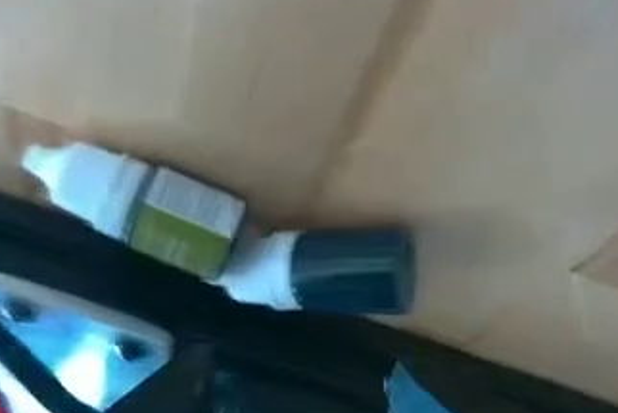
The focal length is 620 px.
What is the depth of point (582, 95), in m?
0.10
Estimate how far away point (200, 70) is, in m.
0.11
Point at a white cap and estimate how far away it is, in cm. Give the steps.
Location: (89, 175)
Edge pixels: (67, 210), (91, 145)
Size in pixels = sqrt((91 - 67)**2 + (210 - 145)**2) = 69 px
Actual size ~ 1.5 cm
Depth = focal length * actual size / size in pixels = 620 * 1.5 / 69 = 13.5 cm
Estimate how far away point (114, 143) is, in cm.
13.3
